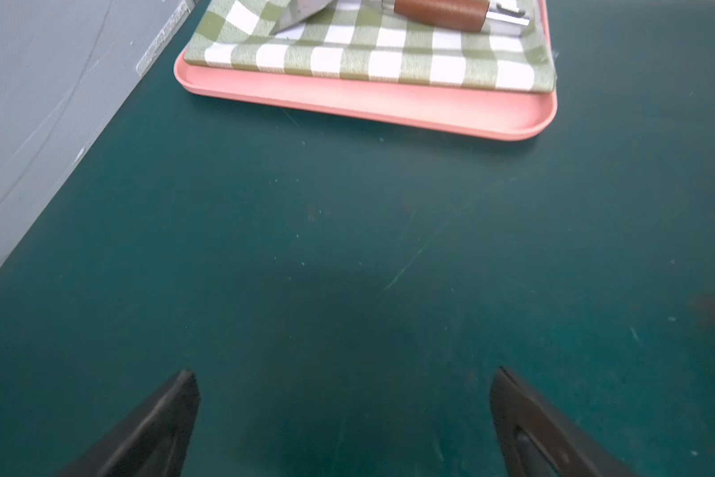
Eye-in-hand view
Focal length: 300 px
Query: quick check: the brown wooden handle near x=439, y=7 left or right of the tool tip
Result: Right.
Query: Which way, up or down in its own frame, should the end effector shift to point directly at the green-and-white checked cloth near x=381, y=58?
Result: Up.
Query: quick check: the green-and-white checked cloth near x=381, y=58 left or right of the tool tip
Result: Right.
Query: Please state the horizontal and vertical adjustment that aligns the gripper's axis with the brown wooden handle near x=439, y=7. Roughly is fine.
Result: 0.08 m right, 0.13 m up.
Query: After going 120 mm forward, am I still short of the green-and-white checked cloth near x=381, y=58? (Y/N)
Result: Y.
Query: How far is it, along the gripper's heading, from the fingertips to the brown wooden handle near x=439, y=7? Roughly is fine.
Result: ~0.24 m.
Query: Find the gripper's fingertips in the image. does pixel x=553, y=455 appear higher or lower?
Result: Lower.
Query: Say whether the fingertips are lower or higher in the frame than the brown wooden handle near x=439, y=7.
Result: Lower.
